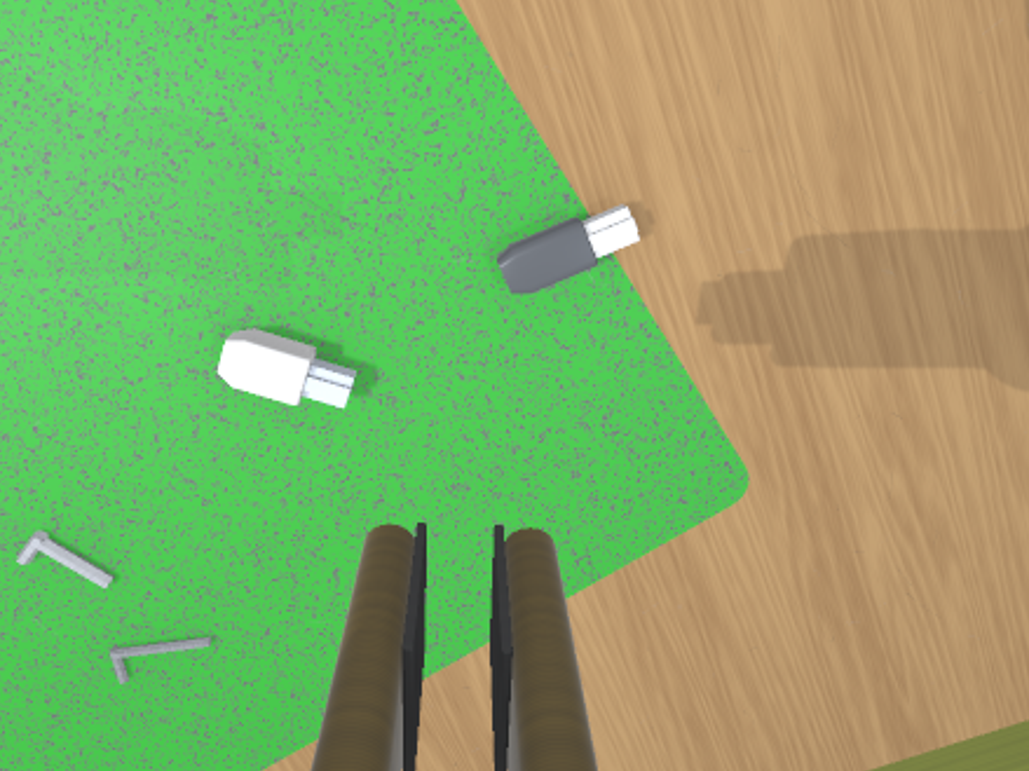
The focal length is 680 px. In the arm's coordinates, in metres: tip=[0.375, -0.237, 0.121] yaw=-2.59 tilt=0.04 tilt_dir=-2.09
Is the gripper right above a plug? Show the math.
Plug: at (566, 249)
Where the gripper would land: (449, 324)
Offset right in the image ≈ 0.036 m
Offset up in the image ≈ 0.030 m
Image right, in the arm's axes = (cos(yaw), sin(yaw)) = (cos(-2.59), sin(-2.59)) = (-0.852, -0.524)
Image up, in the arm's axes = (-sin(yaw), cos(yaw)) = (0.524, -0.852)
Move = offset right * image right + offset up * image up = 0.036 * (-0.852, -0.524) + 0.030 * (0.524, -0.852) = (-0.015, -0.044) m
Goal = tip + move = (0.375, -0.237) + (-0.015, -0.044) = (0.360, -0.281) m
Length of the move = sqrt((-0.015)^2 + (-0.044)^2) = 0.046 m
Lined up (within 0.02 m)? 0.046 >= 0.02, so no
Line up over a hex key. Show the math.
Hex key: at (62, 558)
Where the gripper would land: (449, 324)
Offset right in the image ≈ -0.141 m
Offset up in the image ≈ -0.090 m
Image right, in the arm's axes = (cos(yaw), sin(yaw)) = (cos(-2.59), sin(-2.59)) = (-0.852, -0.524)
Image up, in the arm's axes = (-sin(yaw), cos(yaw)) = (0.524, -0.852)
Move = offset right * image right + offset up * image up = -0.141 * (-0.852, -0.524) + (-0.090) * (0.524, -0.852) = (0.073, 0.151) m
Goal = tip + move = (0.375, -0.237) + (0.073, 0.151) = (0.448, -0.086) m
Length of the move = sqrt(0.073^2 + 0.151^2) = 0.168 m
Lined up before moving (within 0.02 m)? 0.168 >= 0.02, so no
